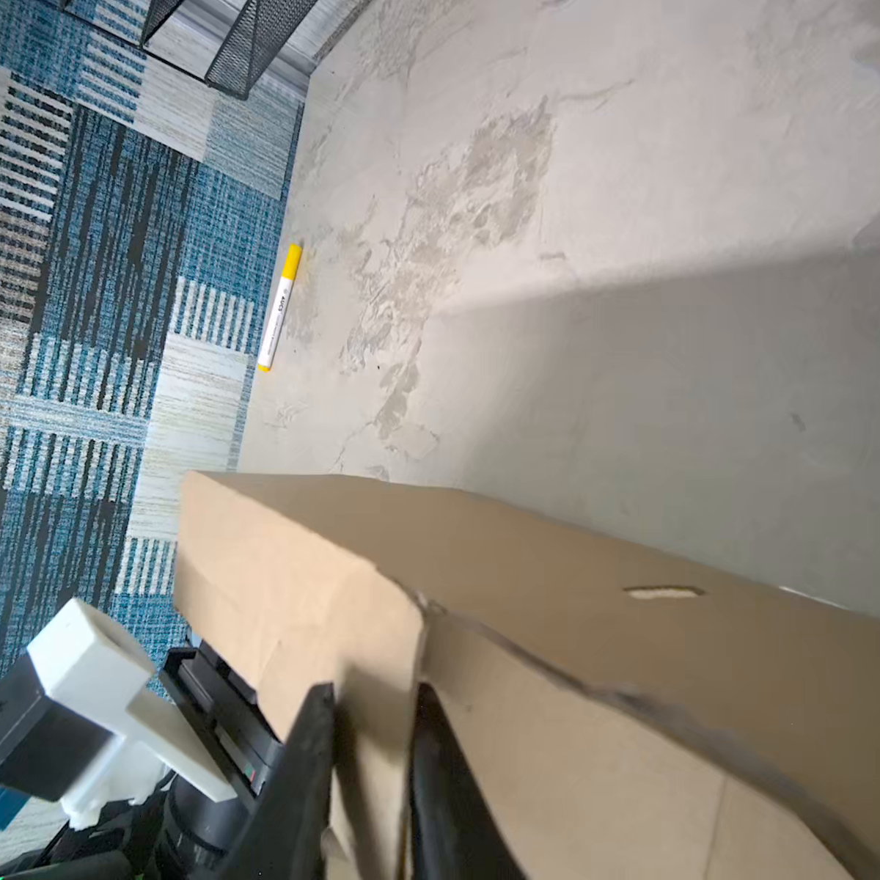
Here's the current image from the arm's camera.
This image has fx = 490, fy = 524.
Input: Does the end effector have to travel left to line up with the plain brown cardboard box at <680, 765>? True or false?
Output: false
